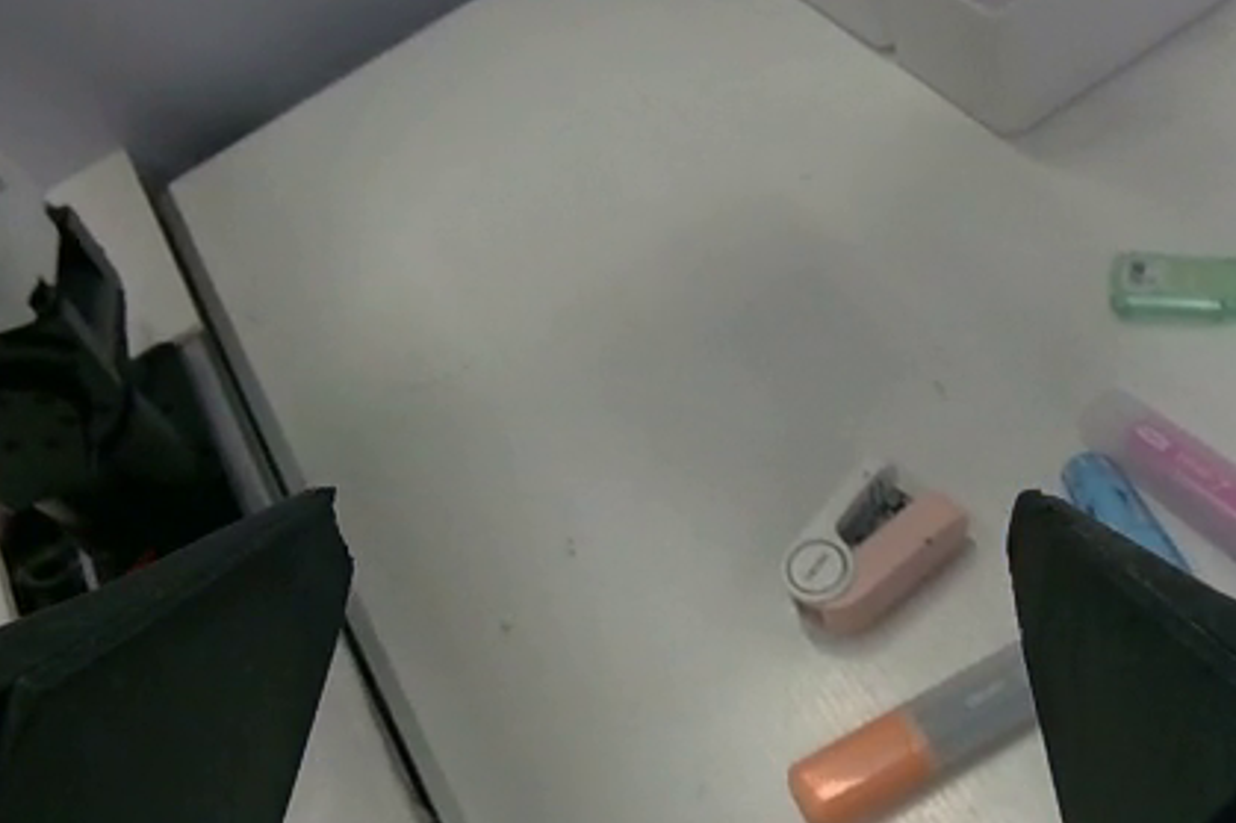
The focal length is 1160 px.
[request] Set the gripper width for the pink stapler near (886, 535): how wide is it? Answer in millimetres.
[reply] 42mm.
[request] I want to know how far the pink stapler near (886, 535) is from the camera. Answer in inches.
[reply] 15.9in.
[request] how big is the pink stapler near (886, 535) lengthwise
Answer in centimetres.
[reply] 6.2cm.
